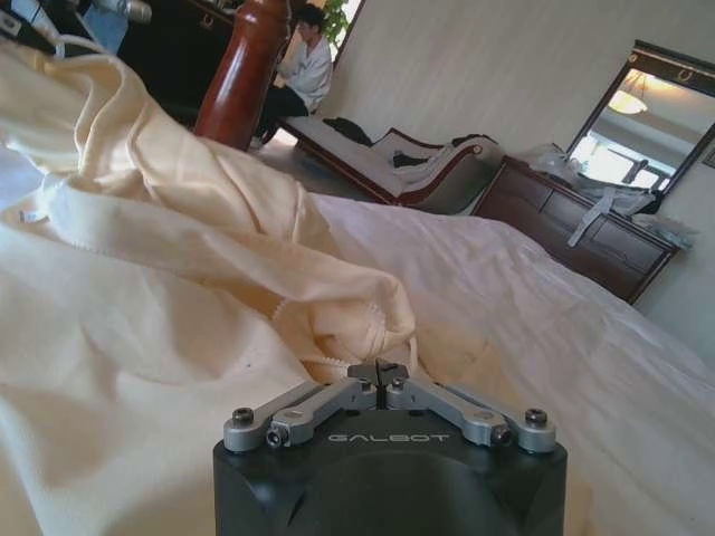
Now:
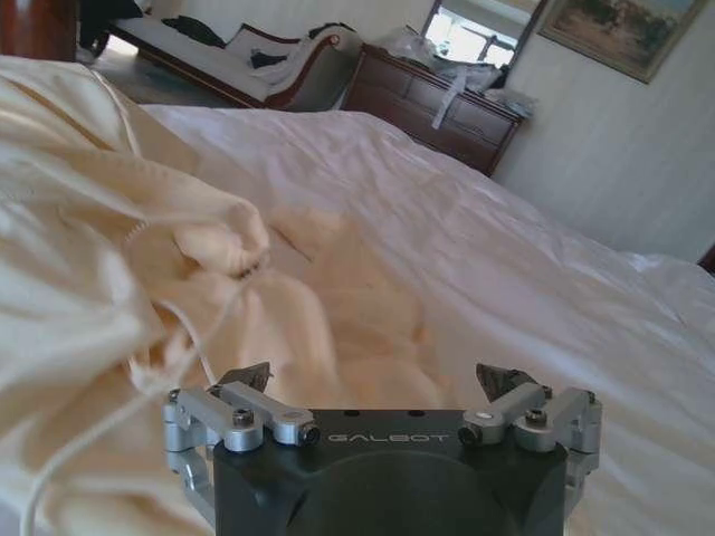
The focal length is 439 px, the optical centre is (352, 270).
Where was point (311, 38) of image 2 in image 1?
[454, 146]
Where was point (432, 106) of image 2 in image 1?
[571, 223]
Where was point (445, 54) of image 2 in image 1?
[585, 172]
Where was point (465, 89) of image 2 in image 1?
[610, 211]
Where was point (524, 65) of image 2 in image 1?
[683, 194]
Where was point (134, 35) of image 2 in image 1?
[297, 129]
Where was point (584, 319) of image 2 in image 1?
out of view
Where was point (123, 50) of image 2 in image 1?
[285, 141]
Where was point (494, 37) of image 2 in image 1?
[645, 162]
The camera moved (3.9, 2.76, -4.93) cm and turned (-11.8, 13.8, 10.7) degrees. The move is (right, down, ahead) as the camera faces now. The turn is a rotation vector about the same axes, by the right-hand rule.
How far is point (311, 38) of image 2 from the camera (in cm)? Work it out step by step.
Match in image 1: (454, 146)
Lens distortion: small
Corrected for the turn = (454, 146) rotated by (11.8, -13.8, -10.7) degrees = (316, 36)
Disparity in x = 316 − 311 = 5 px, too small to triangulate
Estimated depth ≈ 282.6 cm
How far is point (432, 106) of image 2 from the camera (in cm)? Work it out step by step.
Match in image 1: (571, 223)
Lens distortion: small
Corrected for the turn = (571, 223) rotated by (11.8, -13.8, -10.7) degrees = (439, 106)
Disparity in x = 439 − 432 = 7 px, too small to triangulate
Estimated depth ≈ 289.6 cm
